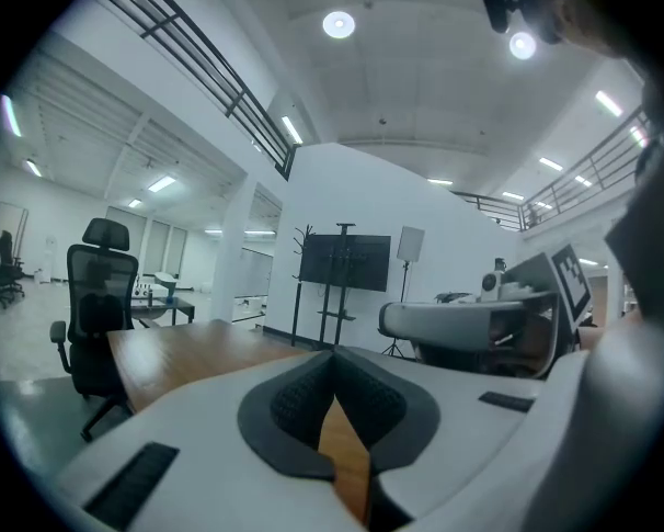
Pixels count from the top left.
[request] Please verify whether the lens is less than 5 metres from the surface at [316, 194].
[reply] Yes.
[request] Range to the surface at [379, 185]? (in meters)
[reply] 2.42 metres.
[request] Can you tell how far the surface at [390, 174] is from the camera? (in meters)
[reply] 2.40 metres.
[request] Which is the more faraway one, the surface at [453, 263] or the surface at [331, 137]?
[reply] The surface at [331, 137].
